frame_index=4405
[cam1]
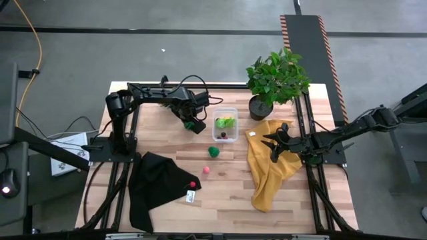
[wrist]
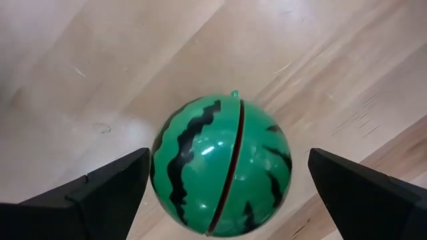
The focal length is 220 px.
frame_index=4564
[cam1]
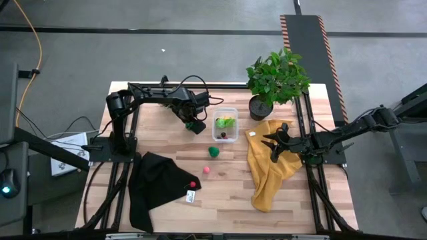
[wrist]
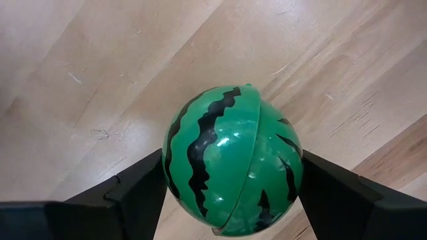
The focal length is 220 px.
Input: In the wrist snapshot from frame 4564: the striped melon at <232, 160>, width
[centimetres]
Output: 5.7
